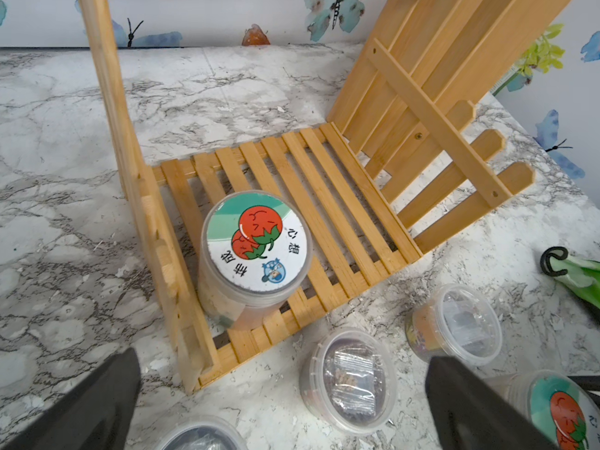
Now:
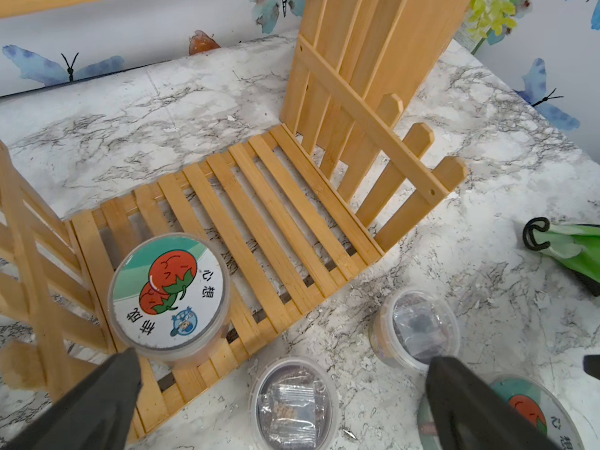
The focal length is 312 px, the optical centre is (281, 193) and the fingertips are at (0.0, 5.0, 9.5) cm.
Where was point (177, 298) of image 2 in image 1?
[266, 249]
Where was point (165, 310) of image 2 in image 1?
[255, 257]
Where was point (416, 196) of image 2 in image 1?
[475, 197]
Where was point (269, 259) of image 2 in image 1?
[318, 242]
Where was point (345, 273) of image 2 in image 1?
[388, 267]
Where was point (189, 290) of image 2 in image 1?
[277, 244]
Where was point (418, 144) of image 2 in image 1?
[487, 148]
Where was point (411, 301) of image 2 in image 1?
[455, 297]
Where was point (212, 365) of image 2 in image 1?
[265, 331]
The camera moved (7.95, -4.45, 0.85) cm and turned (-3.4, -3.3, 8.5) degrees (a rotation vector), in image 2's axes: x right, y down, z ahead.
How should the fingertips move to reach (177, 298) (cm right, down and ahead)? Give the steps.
Same point in image 1: (266, 249)
Lens distortion: small
Without the rotation = (266, 249) rotated by (3.4, 3.3, -8.5) degrees = (291, 230)
Disparity in x = 291 − 177 = 114 px
Pixels from centre = 291 − 281 = 10 px
Depth = (focal length × move right − pixels from centre × move ahead) / disparity = (312 × 7.95 − 10 × 0.85) / 114 = (2480.4 − 8.5) / 114 = 2471.9 / 114 = 21.7 cm
Right of the camera ≈ -7.3 cm
Down from the camera ≈ 6.9 cm
Offset = (right, down, depth) − fingertips = (-7.3, 6.9, 21.7) − (0.0, 5.0, 9.5) = (-7.3, 1.9, 12.2) cm
Between the fingers? no
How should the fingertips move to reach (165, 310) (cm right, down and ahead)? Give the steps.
Same point in image 1: (255, 257)
Lens distortion: small
Without the rotation = (255, 257) rotated by (3.4, 3.3, -8.5) degrees = (281, 240)
Disparity in x = 281 − 165 = 116 px
Pixels from centre = 281 − 281 = 0 px
Depth = (focal length × move right − pixels from centre × move ahead) / disparity = (312 × 7.95 − 0 × 0.85) / 116 = (2480.4 − 0) / 116 = 2480.4 / 116 = 21.4 cm
Right of the camera ≈ -8.0 cm
Down from the camera ≈ 7.5 cm
Offset = (right, down, depth) − fingertips = (-8.0, 7.5, 21.4) − (0.0, 5.0, 9.5) = (-8.0, 2.5, 11.9) cm
Between the fingers? no
